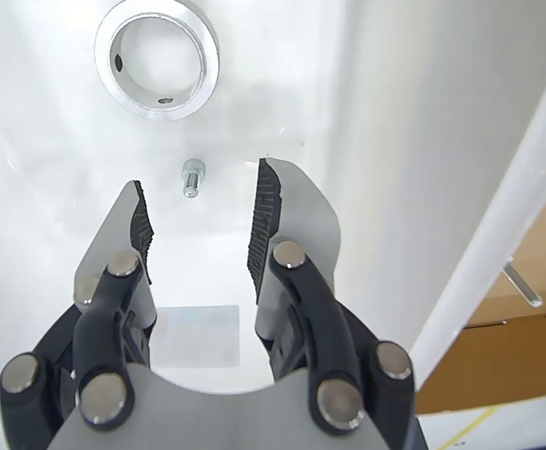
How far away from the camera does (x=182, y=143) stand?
0.153 meters

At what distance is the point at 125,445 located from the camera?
2.09 inches

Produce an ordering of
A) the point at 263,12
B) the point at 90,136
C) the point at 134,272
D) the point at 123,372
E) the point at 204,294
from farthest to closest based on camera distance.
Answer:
the point at 204,294 → the point at 90,136 → the point at 263,12 → the point at 134,272 → the point at 123,372

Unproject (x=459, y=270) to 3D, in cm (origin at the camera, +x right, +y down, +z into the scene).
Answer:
(4.6, 1.1, 8.5)

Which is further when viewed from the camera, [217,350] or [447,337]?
[217,350]

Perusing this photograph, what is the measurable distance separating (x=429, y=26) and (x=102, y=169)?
169mm

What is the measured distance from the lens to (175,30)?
0.114m

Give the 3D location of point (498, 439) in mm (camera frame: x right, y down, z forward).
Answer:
(2492, 2383, 3864)

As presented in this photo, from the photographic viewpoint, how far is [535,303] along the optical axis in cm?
22.4

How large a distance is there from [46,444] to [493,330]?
13.70 inches

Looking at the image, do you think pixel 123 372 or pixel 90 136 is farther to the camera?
pixel 90 136

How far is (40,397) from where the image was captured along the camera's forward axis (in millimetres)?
60

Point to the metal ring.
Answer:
(156,54)

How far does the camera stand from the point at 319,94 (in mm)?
143

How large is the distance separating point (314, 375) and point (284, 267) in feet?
0.092

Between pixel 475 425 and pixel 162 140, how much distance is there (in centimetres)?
421.8

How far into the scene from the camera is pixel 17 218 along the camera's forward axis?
0.176 m

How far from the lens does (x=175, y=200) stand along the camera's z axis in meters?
0.178
